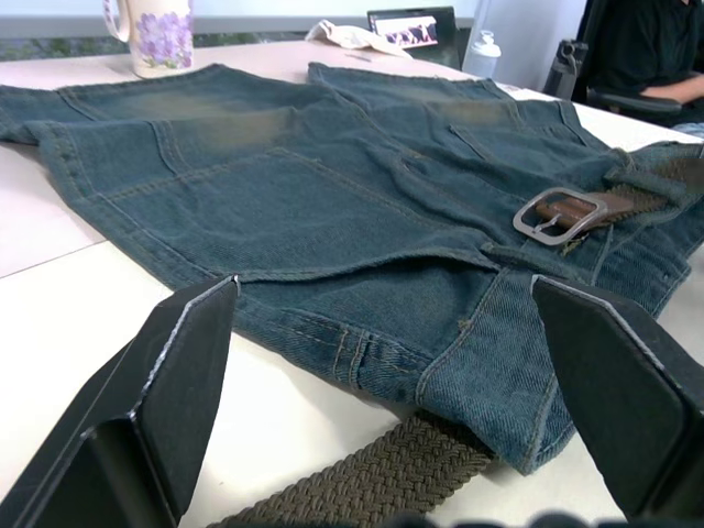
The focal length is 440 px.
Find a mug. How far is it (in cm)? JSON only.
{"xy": [157, 26], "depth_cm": 42.7}
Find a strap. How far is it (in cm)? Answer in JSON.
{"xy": [407, 472], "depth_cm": 14.1}
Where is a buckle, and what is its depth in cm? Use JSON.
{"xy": [600, 213], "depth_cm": 25.8}
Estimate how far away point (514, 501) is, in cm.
14.4
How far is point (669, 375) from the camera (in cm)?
6.3
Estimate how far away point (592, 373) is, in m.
0.080
